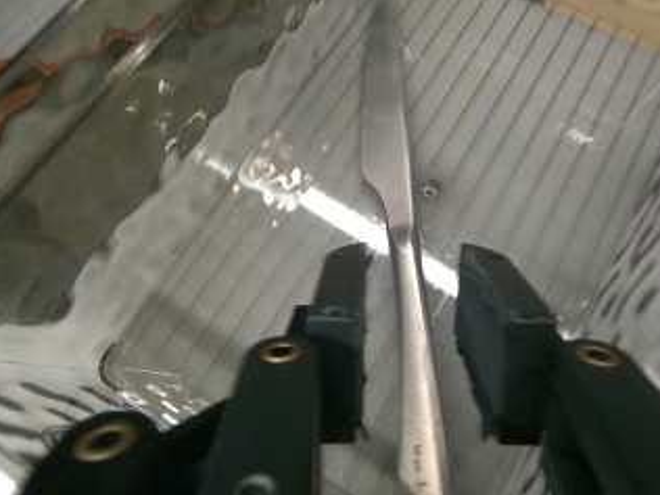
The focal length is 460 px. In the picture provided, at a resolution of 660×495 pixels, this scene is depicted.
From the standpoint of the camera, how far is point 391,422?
0.16m

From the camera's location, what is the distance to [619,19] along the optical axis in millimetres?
196

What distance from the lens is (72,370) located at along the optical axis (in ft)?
0.57

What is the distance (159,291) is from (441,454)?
4.71 inches

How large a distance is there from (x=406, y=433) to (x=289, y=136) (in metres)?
0.13

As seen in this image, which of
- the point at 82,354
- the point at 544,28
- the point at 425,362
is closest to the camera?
the point at 425,362

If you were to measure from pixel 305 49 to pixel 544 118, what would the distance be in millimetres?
108

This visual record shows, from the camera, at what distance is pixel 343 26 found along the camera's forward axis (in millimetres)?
209

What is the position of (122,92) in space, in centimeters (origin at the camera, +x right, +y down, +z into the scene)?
(-6.9, -5.2, 15.7)

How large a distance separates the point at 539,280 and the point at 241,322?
11.4 centimetres

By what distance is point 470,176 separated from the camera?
18.3 cm

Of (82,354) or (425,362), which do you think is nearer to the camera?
(425,362)

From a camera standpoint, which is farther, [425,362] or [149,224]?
[149,224]

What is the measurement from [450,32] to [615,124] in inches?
3.32

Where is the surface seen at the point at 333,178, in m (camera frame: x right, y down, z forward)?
(0.002, -0.028, 0.187)

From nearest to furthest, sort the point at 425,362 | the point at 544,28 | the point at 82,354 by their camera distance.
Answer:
the point at 425,362, the point at 82,354, the point at 544,28

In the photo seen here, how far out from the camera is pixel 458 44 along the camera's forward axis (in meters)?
0.20

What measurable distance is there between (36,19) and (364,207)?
192 millimetres

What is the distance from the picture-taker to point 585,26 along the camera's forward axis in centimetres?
20.0

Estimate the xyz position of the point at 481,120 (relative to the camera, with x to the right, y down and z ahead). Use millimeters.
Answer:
(65, -55, 191)

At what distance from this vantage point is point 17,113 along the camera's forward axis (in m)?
0.13

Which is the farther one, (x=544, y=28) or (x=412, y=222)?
(x=544, y=28)

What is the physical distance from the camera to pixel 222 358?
0.563ft
